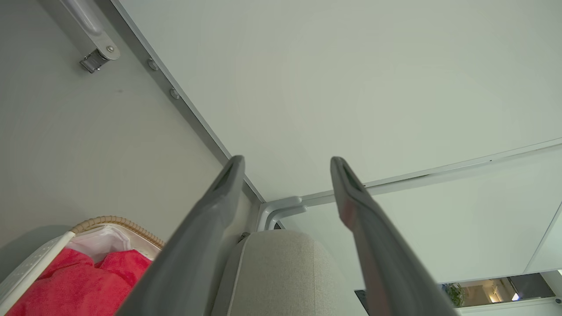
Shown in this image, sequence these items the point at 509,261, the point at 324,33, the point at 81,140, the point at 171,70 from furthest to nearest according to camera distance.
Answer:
the point at 509,261, the point at 171,70, the point at 324,33, the point at 81,140

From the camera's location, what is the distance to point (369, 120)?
2.218ft

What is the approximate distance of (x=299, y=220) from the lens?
103.5 centimetres

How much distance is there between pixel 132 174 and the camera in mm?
539

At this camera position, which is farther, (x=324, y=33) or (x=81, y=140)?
(x=324, y=33)

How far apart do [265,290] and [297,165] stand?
438 millimetres

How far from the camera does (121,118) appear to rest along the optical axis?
0.549 meters

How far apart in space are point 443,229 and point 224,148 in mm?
1054

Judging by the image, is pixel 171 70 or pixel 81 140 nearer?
pixel 81 140

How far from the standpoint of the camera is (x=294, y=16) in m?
0.516

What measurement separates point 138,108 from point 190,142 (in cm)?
20.1

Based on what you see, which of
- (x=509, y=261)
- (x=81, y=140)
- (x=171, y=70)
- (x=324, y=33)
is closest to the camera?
(x=81, y=140)

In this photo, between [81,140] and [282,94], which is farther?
[282,94]

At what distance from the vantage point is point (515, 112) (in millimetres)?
594

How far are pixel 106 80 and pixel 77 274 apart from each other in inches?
18.93

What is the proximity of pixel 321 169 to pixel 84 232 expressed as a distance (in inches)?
27.23

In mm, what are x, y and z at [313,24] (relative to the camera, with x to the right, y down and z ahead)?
(75, -359, 523)

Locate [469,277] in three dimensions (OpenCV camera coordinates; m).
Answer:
(1.101, 0.655, 1.199)

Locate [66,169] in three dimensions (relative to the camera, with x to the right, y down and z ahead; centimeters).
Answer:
(-44.7, 0.5, 41.0)

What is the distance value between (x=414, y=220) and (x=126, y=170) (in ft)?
3.667

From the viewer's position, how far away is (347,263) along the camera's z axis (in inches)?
48.99

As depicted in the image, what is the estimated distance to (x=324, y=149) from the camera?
76.3cm

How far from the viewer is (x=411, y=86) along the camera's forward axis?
0.592 meters
